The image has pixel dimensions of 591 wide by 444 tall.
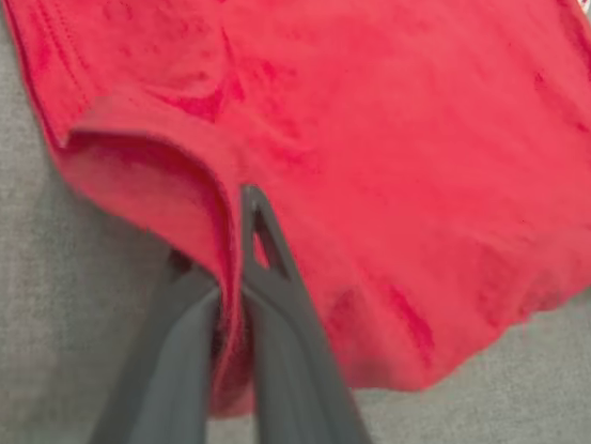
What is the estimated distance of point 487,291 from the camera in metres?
0.195

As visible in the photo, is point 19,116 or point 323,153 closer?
point 19,116

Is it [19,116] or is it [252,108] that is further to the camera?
[252,108]

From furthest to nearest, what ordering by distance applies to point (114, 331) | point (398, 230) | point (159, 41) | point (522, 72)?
point (522, 72) → point (398, 230) → point (159, 41) → point (114, 331)

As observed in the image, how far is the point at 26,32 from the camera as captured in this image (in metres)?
0.135

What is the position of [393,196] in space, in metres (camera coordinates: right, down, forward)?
(0.035, -0.009, 0.194)

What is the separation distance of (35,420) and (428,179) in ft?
0.507

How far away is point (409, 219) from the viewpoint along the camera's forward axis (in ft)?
0.635

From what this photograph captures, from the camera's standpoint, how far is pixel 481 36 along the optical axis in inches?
10.50

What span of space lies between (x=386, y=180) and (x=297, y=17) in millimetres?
71

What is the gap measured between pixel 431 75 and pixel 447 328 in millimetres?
110

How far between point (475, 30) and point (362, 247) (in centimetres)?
15.2

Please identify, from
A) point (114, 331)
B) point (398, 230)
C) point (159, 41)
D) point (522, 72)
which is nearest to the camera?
point (114, 331)

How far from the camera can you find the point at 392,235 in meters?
0.186

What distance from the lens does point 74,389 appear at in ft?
0.389

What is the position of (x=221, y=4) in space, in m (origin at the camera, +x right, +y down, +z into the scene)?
(-0.026, -0.078, 0.182)

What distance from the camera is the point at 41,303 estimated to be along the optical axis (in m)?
0.119

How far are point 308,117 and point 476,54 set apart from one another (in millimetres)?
116

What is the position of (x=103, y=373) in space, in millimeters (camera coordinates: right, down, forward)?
(-46, 37, 123)

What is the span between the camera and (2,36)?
0.436ft

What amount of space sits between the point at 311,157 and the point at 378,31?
7.9 cm

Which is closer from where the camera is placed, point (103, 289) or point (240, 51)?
point (103, 289)

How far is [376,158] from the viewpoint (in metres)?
0.197
